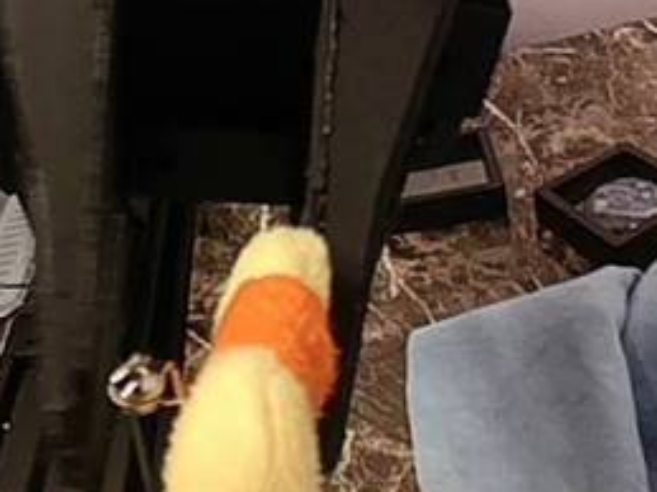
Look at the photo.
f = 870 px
Q1. what depth is the surface at (622, 168) at
A1. About 46.8 cm.

Q2. what depth is the surface at (572, 49) at
A2. About 62.0 cm.

Q3. what depth is the surface at (295, 351) at
A3. About 8.0 cm.

